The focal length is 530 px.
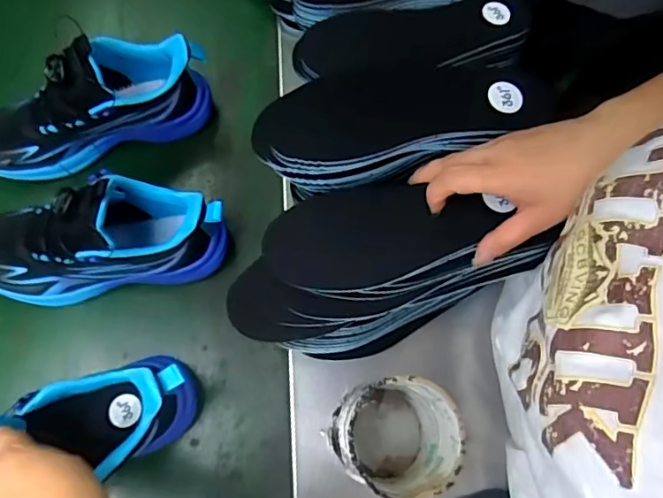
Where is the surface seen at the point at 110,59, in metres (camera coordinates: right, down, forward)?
(-0.222, -0.190, 0.529)

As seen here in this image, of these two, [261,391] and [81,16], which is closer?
[261,391]

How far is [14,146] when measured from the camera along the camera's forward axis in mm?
515

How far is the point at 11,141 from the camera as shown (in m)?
0.515

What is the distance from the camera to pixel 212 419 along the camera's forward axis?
0.507 m

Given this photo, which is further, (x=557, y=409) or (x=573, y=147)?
(x=573, y=147)

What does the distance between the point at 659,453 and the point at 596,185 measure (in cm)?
14.1

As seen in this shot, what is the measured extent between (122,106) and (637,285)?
438mm

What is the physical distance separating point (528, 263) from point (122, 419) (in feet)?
1.220

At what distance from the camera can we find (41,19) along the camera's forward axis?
2.112ft

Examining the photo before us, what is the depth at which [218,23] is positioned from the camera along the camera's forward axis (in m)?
0.647

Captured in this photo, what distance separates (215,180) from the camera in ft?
1.873

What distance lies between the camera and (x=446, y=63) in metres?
0.492

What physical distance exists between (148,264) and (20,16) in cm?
40.5

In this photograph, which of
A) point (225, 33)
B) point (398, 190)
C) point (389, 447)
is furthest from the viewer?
point (225, 33)

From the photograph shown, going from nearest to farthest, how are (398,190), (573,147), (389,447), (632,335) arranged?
(632,335) < (573,147) < (398,190) < (389,447)

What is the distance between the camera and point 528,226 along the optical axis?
0.358m

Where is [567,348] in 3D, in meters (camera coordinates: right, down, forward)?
(0.115, 0.048, 0.260)

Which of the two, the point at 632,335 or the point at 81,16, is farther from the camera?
the point at 81,16

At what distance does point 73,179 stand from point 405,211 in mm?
376

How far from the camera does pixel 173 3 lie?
25.71 inches

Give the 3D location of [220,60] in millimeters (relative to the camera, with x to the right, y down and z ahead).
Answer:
(-129, -220, 612)

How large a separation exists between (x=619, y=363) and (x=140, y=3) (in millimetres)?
660
